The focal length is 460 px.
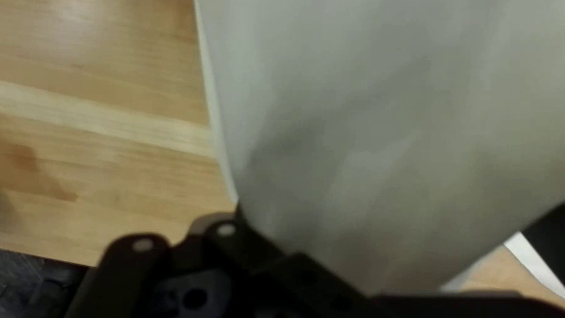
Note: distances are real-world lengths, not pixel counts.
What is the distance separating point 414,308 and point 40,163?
0.280 m

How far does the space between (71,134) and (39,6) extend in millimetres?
85

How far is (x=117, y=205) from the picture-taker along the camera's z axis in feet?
1.074

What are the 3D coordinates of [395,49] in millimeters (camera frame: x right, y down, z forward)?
(42, -41, 166)

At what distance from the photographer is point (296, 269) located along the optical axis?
0.093 metres

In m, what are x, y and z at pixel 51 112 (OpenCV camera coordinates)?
(-0.131, -0.027, 0.267)

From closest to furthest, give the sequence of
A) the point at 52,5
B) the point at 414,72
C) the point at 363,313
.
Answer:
the point at 363,313
the point at 414,72
the point at 52,5

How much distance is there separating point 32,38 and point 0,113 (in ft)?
0.219

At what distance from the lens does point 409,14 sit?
0.167 meters

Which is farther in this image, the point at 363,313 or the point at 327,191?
the point at 327,191

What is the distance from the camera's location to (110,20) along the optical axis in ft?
0.707

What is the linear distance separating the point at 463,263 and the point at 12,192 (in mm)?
311

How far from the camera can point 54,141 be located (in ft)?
0.937

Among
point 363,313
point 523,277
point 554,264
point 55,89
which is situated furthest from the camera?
point 523,277

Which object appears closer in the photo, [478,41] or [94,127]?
[478,41]

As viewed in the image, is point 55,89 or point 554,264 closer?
point 554,264

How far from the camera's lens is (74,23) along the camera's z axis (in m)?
0.219

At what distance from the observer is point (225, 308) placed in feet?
0.389

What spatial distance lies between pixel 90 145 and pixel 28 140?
0.128 feet

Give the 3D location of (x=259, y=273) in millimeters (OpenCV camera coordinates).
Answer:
(-4, 23, 93)

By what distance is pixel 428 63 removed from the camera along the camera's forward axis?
0.164 m

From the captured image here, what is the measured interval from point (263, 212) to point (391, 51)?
0.266 ft

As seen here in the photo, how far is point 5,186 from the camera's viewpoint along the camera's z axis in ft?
1.077
